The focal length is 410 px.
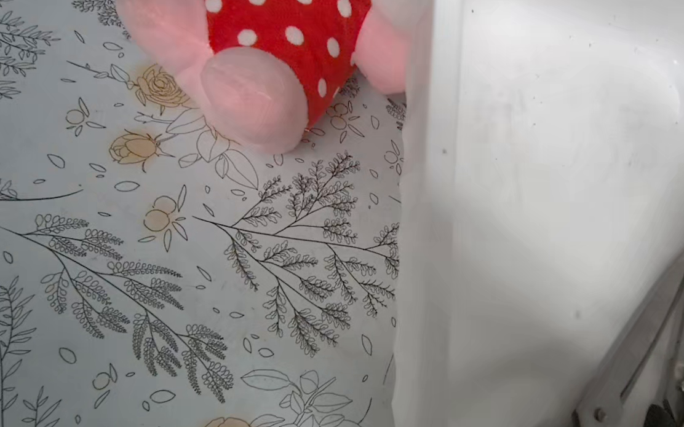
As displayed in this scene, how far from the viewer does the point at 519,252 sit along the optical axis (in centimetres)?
13.5

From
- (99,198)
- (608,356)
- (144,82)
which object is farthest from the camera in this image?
(144,82)

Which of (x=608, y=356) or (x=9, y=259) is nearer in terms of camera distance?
(x=608, y=356)

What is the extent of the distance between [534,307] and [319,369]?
10.5 centimetres

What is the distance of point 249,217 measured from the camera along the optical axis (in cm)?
21.9

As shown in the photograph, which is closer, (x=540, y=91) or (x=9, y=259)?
(x=540, y=91)

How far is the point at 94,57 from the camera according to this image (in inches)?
9.40

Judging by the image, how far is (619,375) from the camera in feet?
0.41

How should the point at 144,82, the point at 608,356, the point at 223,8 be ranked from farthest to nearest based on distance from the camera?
the point at 144,82 > the point at 223,8 > the point at 608,356

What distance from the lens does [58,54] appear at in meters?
0.24

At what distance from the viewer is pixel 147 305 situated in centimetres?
19.7

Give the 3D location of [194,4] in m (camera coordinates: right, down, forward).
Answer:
(-0.059, -0.082, 0.190)

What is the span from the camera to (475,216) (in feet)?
0.44

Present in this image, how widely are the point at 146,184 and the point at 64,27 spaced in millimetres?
92

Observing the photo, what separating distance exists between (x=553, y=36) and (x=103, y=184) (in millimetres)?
204

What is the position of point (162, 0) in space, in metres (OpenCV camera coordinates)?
(-0.069, -0.080, 0.185)

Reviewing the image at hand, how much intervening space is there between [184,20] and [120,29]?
0.08m

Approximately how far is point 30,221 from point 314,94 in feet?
0.42

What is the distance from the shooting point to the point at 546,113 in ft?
0.47

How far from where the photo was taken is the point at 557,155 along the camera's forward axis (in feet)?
0.46

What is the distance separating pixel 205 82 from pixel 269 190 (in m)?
0.07

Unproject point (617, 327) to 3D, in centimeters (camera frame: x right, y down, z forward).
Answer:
(9.9, 3.9, 13.3)

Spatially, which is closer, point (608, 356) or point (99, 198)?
point (608, 356)
